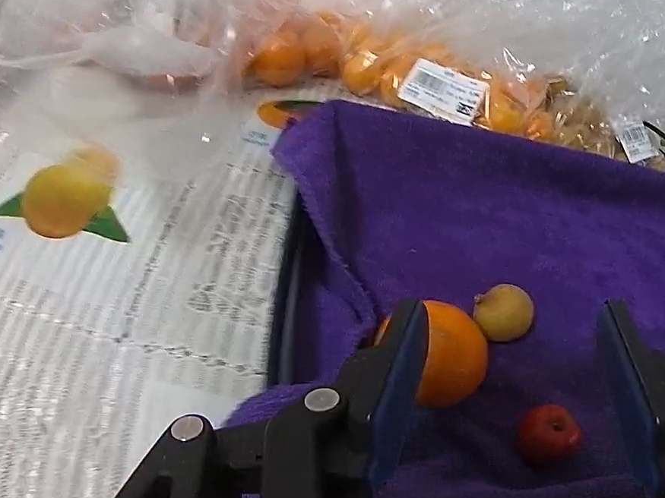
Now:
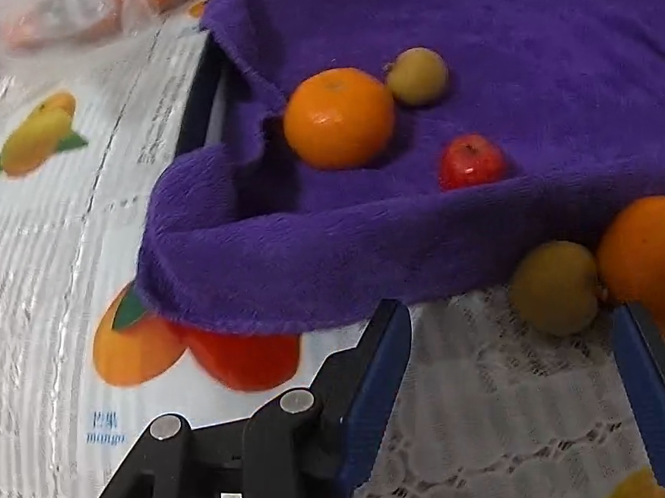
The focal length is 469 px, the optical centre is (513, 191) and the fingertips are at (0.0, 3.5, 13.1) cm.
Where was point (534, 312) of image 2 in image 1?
out of view
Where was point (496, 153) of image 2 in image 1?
[574, 427]
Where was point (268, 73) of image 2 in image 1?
[349, 256]
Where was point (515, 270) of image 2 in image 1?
out of view
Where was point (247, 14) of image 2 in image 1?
[336, 175]
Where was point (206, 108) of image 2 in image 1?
[284, 293]
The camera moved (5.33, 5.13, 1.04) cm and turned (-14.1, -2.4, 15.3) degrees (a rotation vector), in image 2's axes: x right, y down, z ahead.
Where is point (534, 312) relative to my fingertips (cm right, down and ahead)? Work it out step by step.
Match in image 1: out of view, so can't triangulate
Depth by eye ≈ 13.0 cm
Right of the camera = (x − centre x) × depth / focal length = (534 − 513) × 13.0 / 469 = 0.6 cm
Down from the camera = (y − centre y) × depth / focal length = (312 − 191) × 13.0 / 469 = 3.4 cm
Offset = (right, down, depth) − fingertips = (0.6, 3.4, 13.0) − (0.0, 3.5, 13.1) = (0.6, -0.1, -0.1) cm
Would the fingertips close on that exact spot? yes
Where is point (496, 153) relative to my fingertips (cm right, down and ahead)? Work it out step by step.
Match in image 1: (574, 427)
Lens distortion: too large to triangulate
Depth by eye ≈ 16.0 cm
Right of the camera = (x − centre x) × depth / focal length = (496 − 513) × 16.0 / 469 = -0.6 cm
Down from the camera = (y − centre y) × depth / focal length = (153 − 191) × 16.0 / 469 = -1.3 cm
Offset = (right, down, depth) − fingertips = (-0.6, -1.3, 16.0) − (0.0, 3.5, 13.1) = (-0.6, -4.8, 2.9) cm
Would the fingertips close on that exact spot? no
